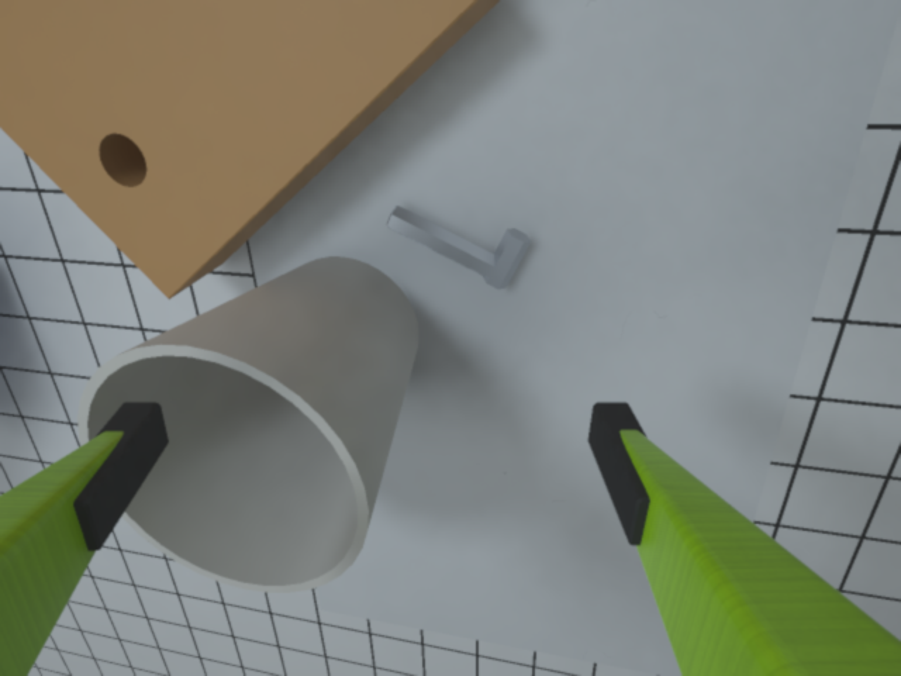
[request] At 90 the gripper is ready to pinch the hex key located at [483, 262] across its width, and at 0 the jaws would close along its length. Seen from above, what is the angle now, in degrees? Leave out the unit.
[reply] 22
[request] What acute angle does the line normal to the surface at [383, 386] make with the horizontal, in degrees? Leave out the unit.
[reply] 8
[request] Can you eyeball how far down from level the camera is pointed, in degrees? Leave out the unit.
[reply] 59
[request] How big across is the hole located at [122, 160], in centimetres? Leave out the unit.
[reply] 1.7
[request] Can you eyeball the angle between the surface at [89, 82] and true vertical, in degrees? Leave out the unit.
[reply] 90
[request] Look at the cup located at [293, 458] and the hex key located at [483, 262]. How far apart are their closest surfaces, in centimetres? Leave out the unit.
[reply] 1.8
